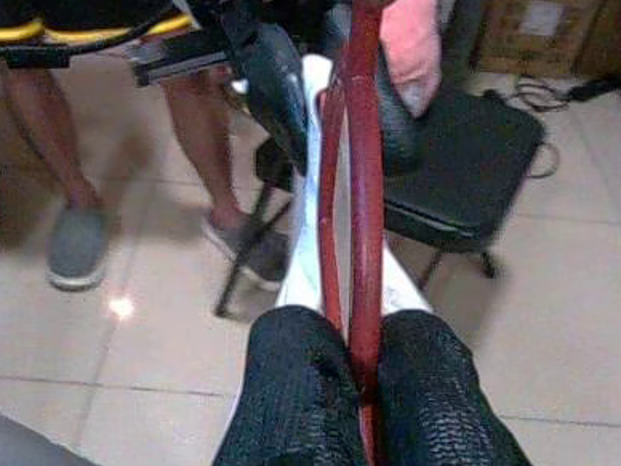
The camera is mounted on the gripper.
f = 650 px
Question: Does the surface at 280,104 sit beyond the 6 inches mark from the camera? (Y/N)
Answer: Y

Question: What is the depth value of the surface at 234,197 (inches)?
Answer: 49.5

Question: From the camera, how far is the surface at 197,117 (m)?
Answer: 1.103

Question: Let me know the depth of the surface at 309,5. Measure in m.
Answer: 0.236

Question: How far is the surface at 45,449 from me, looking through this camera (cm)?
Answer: 38.2

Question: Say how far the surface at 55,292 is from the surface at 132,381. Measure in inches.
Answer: 10.7

